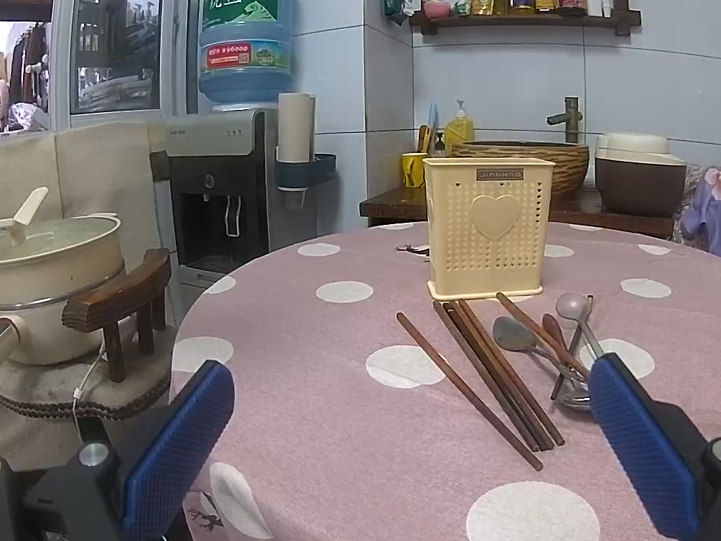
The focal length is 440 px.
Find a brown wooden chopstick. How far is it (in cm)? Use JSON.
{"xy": [454, 378], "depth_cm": 33.7}
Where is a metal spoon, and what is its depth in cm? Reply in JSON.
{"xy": [574, 307], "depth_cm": 41.6}
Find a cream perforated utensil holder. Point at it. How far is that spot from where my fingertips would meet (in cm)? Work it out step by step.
Where the fingertips would meet: at (410, 349), depth: about 13.1 cm
Cream perforated utensil holder: at (487, 203), depth: about 47.6 cm
Ahead = object depth - fingertip depth = 47.6 - 13.1 = 34.5 cm
Right of the fingertips: about 8.3 cm
Down from the fingertips: about -6.9 cm
Total distance = sqrt(ahead^2 + right^2 + down^2) = sqrt(34.5^2 + 8.3^2 + (-6.9)^2) = 36.1 cm
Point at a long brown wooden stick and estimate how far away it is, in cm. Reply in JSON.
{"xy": [538, 417], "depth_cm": 28.3}
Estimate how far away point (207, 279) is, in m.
1.098
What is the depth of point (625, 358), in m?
0.349
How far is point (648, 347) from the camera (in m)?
0.366
